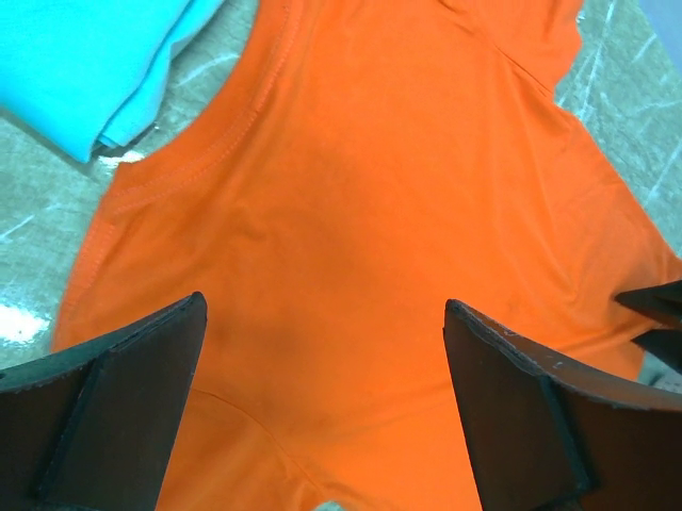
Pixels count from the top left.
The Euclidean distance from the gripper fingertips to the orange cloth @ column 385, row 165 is 196 mm.
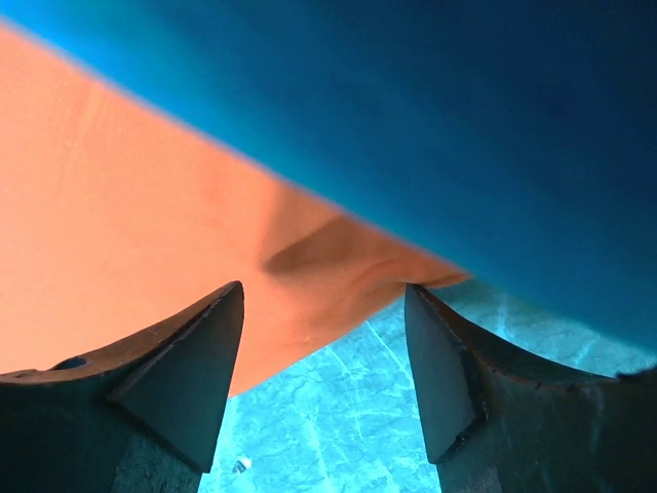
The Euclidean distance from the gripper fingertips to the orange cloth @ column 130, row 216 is 90 mm.
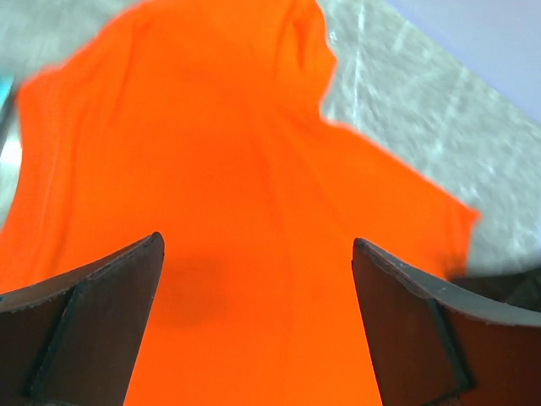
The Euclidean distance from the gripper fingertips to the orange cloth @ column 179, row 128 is 206 mm.
